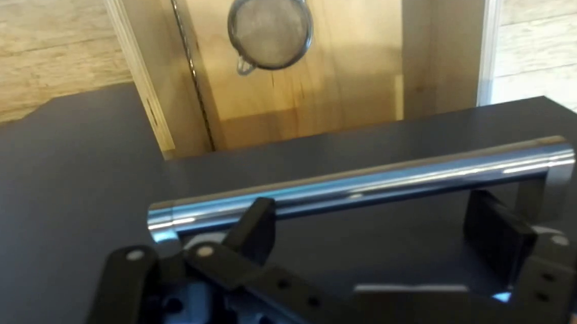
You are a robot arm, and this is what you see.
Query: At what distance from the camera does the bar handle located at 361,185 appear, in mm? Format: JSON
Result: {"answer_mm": 156}
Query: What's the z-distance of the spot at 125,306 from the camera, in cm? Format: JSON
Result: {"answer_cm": 9}
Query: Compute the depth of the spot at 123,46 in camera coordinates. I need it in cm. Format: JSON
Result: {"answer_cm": 26}
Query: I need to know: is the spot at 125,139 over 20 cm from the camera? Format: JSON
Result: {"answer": true}
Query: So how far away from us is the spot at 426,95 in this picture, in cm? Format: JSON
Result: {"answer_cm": 38}
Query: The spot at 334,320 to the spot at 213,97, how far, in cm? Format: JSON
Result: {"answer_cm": 33}
